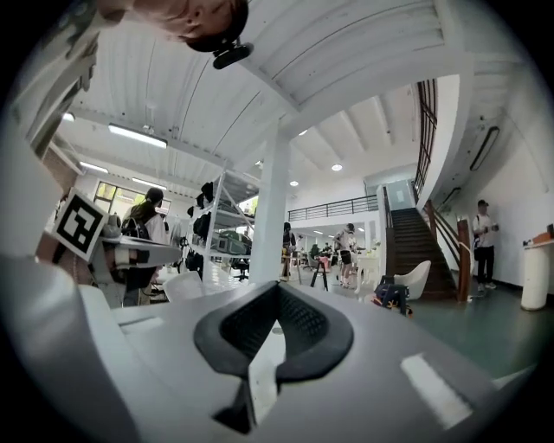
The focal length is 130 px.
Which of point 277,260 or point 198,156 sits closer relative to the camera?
point 277,260

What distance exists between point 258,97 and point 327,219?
19.219 feet

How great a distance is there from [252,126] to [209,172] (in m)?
1.979

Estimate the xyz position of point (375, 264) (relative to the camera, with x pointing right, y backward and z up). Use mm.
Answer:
(1777, -2060, -891)

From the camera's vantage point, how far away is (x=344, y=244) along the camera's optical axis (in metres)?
2.792

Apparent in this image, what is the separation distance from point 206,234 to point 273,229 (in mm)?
647

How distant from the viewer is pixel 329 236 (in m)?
6.730

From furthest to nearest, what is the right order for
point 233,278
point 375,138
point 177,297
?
point 375,138
point 233,278
point 177,297

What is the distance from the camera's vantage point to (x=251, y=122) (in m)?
1.674

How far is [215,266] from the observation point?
7.442 feet

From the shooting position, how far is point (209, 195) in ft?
4.452

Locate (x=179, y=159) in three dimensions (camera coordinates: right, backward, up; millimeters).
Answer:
(-2427, -2526, 1381)

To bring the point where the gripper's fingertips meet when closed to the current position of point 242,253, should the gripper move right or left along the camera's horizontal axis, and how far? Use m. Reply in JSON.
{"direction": "left", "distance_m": 0.382}

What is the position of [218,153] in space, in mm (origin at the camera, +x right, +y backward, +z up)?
(-1273, -2377, 1304)

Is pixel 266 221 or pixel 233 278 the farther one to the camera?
pixel 233 278

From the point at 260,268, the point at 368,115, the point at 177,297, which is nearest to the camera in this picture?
the point at 177,297

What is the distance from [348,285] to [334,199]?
4.684m

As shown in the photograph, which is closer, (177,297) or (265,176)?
(177,297)

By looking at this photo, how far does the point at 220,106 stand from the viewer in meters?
1.380

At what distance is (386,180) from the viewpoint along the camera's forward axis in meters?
5.283

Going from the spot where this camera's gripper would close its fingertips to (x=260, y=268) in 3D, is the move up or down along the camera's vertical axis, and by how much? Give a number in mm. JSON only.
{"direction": "down", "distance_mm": 423}

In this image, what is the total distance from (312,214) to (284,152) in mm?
5772

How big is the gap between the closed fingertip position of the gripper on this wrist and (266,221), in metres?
1.144

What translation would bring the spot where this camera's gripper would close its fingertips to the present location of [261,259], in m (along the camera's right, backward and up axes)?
(-0.166, -1.055, -0.336)

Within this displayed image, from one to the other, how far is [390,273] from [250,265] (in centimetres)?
226.0

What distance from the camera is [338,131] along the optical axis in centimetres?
466.8

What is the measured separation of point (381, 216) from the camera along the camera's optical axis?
2.023 metres
